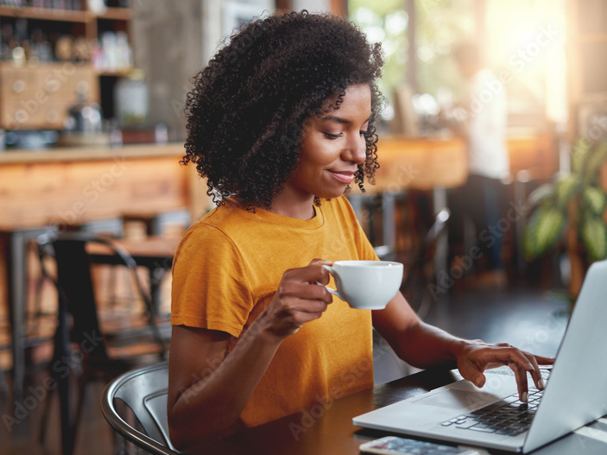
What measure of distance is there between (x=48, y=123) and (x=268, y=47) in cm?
586

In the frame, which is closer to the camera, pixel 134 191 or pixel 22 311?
pixel 22 311

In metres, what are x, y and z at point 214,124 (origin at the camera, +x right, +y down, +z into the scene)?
(-0.14, -0.16, 1.43)

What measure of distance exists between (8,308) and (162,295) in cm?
105

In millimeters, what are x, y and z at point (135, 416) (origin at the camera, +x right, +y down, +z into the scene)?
(-265, 298, 1392)

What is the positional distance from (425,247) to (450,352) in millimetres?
2739

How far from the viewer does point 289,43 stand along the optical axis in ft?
4.52

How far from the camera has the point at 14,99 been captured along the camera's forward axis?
6.60 metres

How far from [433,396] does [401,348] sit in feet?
1.14

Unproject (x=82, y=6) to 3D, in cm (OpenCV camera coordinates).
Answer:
(-178, -178, 714)

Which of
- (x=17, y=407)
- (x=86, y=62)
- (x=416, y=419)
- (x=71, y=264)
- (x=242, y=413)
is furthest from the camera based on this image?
(x=86, y=62)

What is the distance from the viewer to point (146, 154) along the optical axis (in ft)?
16.3

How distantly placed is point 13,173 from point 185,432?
3.56 meters

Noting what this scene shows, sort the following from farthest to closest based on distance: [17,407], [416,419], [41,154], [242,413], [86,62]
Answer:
[86,62]
[41,154]
[17,407]
[242,413]
[416,419]

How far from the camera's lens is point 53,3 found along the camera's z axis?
6957 millimetres

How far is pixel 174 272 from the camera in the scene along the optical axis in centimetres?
129

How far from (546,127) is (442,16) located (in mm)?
6545

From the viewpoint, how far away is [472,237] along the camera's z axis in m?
7.87

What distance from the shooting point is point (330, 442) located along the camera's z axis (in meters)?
1.04

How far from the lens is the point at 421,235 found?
7.13 m

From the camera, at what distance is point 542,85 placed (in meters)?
9.91

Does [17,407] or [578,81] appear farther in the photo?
[578,81]

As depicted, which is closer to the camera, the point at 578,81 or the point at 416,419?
the point at 416,419
